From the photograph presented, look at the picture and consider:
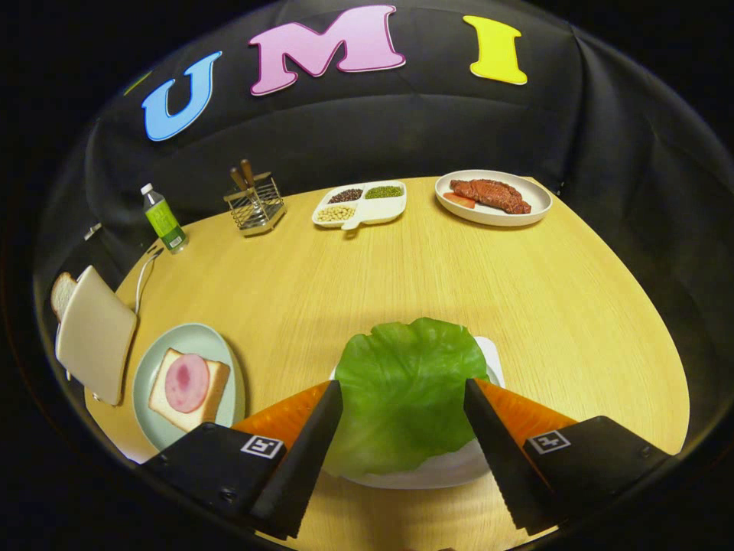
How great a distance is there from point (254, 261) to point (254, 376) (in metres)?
0.233

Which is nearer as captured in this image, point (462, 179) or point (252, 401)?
point (252, 401)

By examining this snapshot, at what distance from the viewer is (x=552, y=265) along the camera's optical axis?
25.1cm

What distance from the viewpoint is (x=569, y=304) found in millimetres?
201

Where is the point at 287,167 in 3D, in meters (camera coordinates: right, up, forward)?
(-0.215, 0.319, 0.574)

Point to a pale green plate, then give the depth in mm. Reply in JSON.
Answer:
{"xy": [211, 340], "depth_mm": 242}

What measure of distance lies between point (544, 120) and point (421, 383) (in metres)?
0.764

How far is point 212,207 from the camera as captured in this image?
652 mm

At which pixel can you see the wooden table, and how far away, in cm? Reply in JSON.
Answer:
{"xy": [383, 268], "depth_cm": 30.8}

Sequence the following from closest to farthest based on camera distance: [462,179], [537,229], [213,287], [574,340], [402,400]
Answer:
[402,400] < [574,340] < [537,229] < [213,287] < [462,179]

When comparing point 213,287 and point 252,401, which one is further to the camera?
point 213,287

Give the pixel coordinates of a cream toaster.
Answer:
(95,333)

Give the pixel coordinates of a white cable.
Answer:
[138,294]

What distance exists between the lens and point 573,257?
0.829 ft

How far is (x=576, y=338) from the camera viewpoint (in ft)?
0.556

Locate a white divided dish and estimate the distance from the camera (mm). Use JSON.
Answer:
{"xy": [360, 205], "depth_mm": 424}

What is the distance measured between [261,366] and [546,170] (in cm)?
84.4

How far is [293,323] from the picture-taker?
10.46 inches

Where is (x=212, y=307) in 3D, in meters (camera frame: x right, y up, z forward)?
(-0.232, -0.049, 0.318)

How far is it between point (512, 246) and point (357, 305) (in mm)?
222

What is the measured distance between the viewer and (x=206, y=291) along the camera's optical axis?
35.4 cm

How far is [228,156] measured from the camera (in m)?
0.534

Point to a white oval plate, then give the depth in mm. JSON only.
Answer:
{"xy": [521, 214], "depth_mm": 293}
